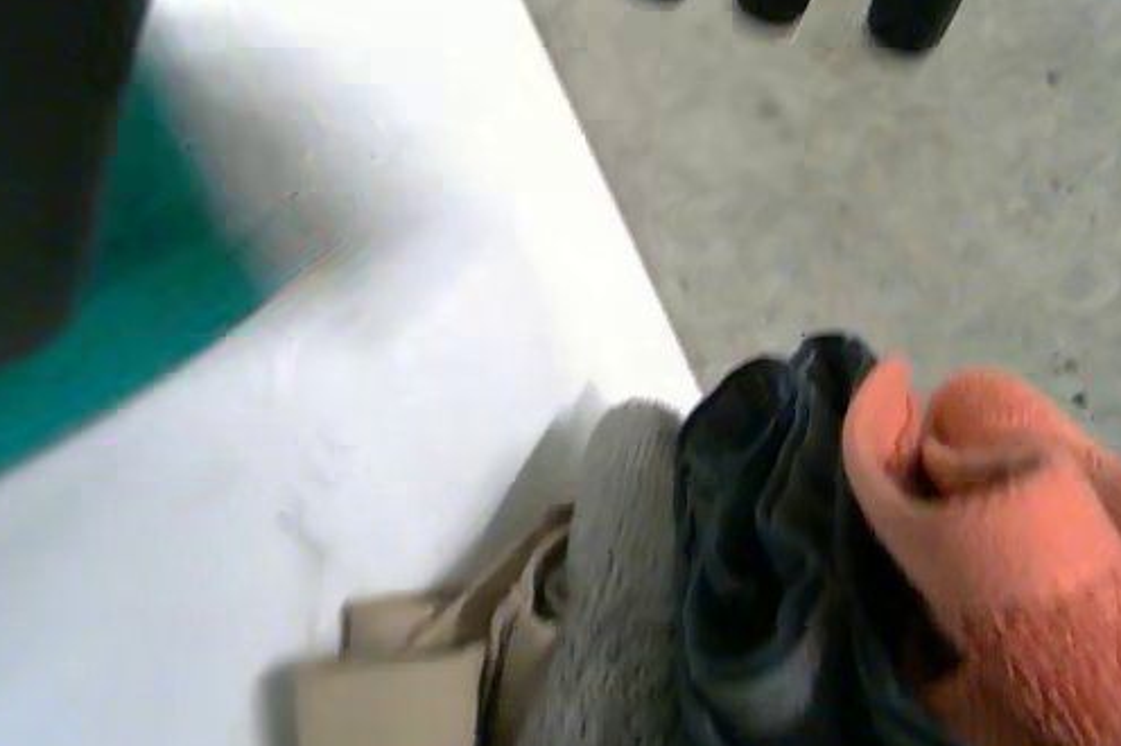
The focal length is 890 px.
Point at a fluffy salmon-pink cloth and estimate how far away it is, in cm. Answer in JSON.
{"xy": [1074, 573], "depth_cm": 12.1}
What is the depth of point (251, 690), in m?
0.181
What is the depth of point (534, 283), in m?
0.391
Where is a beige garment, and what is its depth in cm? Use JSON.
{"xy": [407, 720], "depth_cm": 16.6}
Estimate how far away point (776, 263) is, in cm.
55.0
